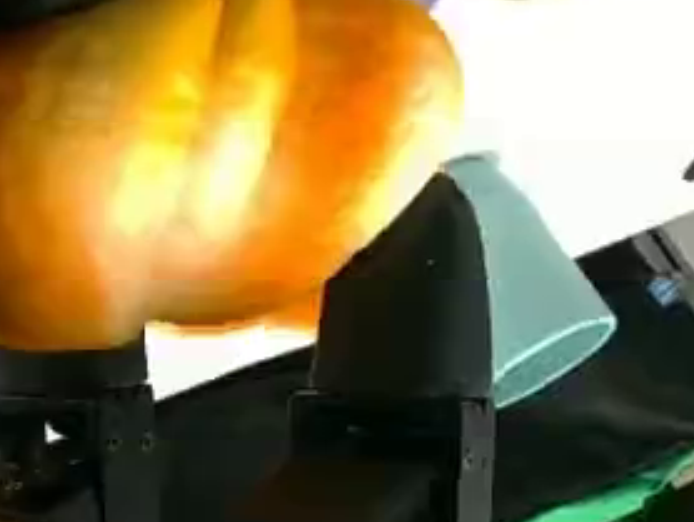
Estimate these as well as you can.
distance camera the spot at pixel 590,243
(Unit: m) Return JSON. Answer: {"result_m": 0.650}
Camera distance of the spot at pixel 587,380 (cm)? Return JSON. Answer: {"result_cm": 103.2}
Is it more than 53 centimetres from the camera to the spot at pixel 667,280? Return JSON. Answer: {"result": true}
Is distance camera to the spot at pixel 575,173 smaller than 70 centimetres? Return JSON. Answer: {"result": true}
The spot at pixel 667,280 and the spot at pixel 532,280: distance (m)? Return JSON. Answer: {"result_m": 0.756}
